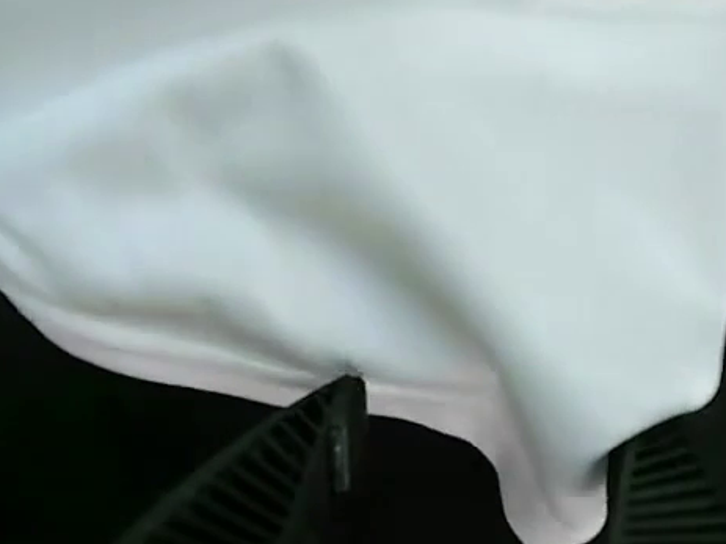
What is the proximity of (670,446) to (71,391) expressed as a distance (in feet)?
0.380

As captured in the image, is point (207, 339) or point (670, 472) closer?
point (670, 472)

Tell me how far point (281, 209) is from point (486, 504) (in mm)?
76

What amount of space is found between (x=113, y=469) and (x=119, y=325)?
3.8cm

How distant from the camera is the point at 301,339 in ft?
0.436

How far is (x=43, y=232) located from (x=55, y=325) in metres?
0.019

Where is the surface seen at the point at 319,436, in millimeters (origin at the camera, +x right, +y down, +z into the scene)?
(-7, 26, 112)

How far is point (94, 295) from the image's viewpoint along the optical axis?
134mm

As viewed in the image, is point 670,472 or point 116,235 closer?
point 670,472

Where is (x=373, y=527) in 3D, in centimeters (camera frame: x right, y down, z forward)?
(0.2, 5.6, 15.6)

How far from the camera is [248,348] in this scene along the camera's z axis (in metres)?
0.137

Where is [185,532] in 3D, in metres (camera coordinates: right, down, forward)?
(-0.023, 0.034, 0.094)

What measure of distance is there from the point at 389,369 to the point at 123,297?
0.168 feet

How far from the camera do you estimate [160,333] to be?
0.454ft

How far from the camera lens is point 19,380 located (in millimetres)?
151

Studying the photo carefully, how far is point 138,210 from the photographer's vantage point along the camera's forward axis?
0.133m

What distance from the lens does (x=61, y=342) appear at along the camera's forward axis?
0.470 ft

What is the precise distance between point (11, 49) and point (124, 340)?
0.056 metres

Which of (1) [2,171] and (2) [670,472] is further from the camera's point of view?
(1) [2,171]

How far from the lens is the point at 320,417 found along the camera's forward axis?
11.7cm

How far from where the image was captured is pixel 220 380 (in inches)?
5.59
